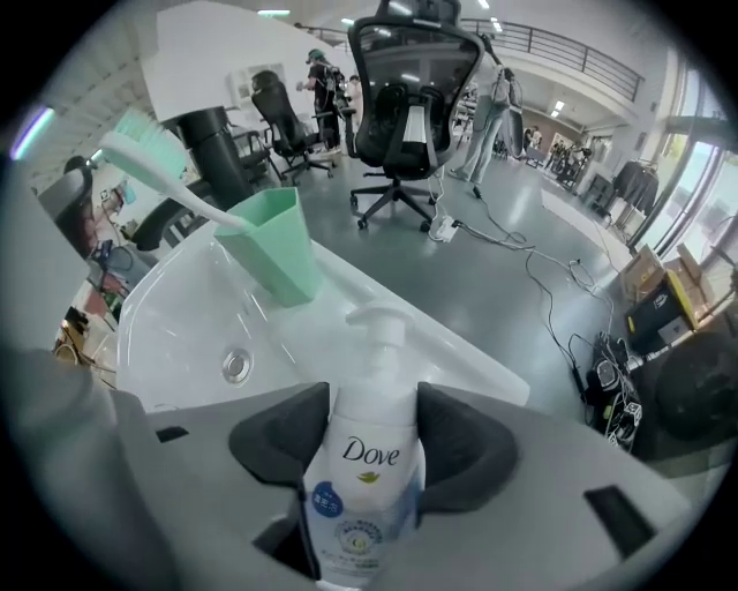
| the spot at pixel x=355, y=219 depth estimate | 1.138 metres. |
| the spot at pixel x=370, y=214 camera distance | 1.017 metres. |
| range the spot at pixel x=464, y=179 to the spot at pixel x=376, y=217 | 1.377 metres. |
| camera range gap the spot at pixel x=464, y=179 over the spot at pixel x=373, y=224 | 0.533 metres. |
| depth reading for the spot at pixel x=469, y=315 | 0.724 metres. |
